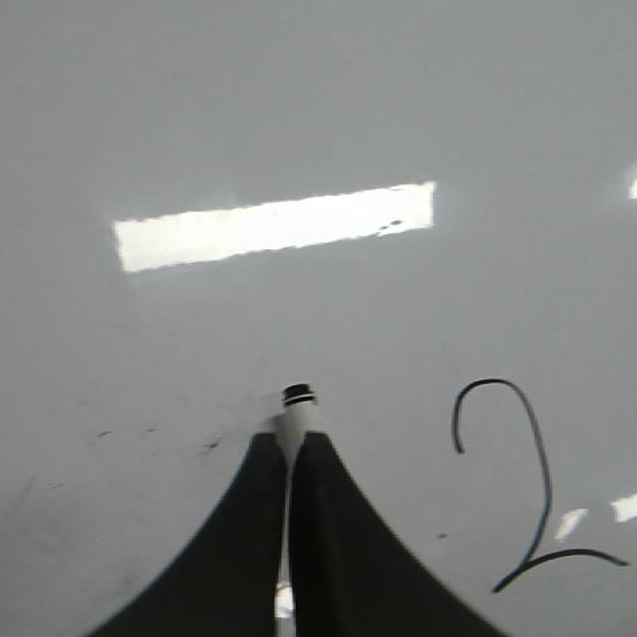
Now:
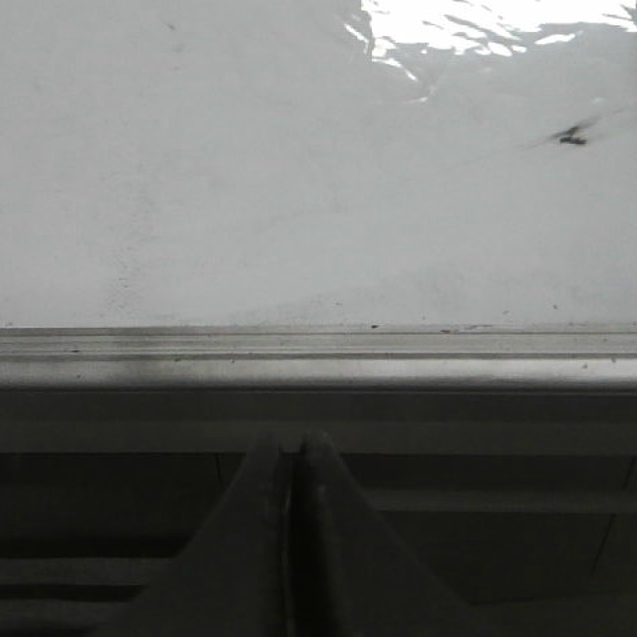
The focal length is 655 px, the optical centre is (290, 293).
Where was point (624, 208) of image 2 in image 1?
out of view
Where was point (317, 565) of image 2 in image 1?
on the gripper
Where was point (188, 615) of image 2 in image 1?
on the gripper
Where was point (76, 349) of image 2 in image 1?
out of view
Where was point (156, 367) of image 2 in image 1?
out of view
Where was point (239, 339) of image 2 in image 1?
out of view
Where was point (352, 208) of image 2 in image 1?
out of view
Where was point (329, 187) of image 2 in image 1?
out of view
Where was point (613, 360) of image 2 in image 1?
out of view
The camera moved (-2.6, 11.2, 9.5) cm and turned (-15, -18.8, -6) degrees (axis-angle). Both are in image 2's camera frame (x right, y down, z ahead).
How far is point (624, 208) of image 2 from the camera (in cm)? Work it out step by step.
Same point in image 1: out of view, so can't triangulate
Depth by eye ~ 20.5 cm
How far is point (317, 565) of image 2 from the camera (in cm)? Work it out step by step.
Same point in image 1: it moves with the camera, so can't triangulate
Depth by eye ~ 7.8 cm
